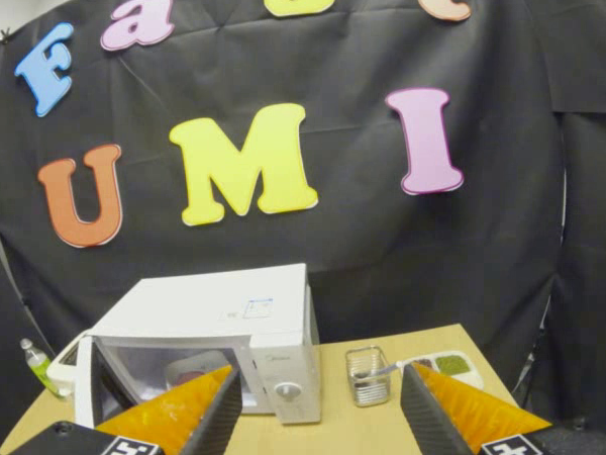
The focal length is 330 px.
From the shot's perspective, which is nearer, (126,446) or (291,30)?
(126,446)

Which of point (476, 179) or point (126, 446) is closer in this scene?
point (126, 446)

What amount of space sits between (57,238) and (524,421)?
1.108 m

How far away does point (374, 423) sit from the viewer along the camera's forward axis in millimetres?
480

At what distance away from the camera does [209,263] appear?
0.861 meters

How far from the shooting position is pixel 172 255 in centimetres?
83.5

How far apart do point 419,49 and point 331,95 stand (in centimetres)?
29.4

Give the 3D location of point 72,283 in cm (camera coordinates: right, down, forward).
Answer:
(-75.1, 19.1, 83.2)

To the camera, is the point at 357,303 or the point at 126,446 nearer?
the point at 126,446

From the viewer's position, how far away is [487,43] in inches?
25.89

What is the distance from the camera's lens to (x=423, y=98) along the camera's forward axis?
2.380 feet

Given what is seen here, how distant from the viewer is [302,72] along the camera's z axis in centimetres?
73.2

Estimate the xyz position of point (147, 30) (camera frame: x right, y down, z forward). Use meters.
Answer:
(-0.433, -0.633, 0.660)

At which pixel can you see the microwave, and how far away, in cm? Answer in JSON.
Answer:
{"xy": [225, 314], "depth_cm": 53.7}

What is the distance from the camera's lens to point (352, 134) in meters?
0.773

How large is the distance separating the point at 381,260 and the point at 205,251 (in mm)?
477

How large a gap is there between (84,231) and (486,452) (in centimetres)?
100.7

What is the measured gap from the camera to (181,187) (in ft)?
2.652
